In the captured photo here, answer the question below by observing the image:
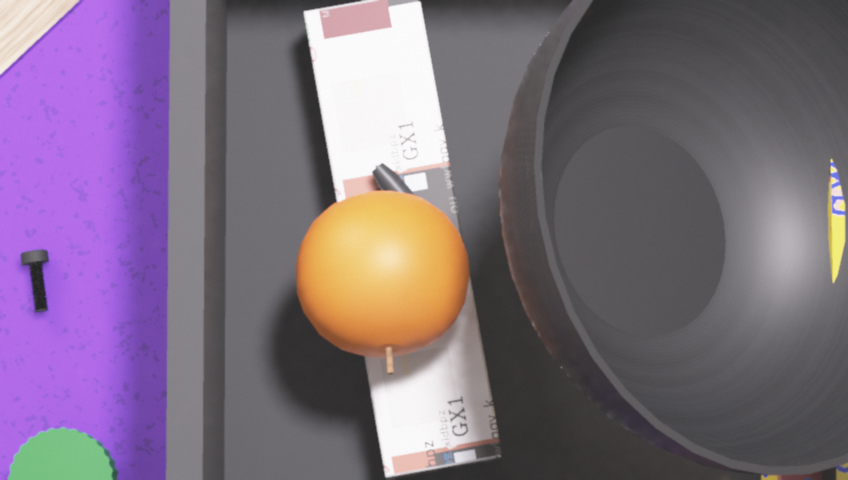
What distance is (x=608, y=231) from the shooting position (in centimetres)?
106.4

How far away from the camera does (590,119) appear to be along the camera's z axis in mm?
1066

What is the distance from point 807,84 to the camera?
108.8 centimetres

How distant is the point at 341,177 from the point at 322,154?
0.043m

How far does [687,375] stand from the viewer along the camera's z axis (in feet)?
3.497

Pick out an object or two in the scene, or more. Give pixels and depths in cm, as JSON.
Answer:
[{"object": "bolt", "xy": [37, 276], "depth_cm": 117.1}]

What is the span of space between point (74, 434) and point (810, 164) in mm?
310

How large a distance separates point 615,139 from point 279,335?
0.596 feet

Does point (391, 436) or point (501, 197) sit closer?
point (501, 197)

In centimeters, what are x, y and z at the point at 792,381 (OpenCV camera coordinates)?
(13.7, 5.3, 106.9)

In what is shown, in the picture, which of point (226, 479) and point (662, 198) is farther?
point (226, 479)

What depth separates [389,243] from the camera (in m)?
1.072

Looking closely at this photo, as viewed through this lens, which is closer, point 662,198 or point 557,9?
point 662,198

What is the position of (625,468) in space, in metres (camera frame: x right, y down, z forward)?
(0.082, 0.093, 1.168)

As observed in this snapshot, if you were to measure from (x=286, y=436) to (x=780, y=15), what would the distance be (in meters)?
0.268

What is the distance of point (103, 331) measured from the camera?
1.177 metres

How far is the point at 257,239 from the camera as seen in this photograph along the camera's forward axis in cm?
117.8

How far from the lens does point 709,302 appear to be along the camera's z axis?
3.557 feet
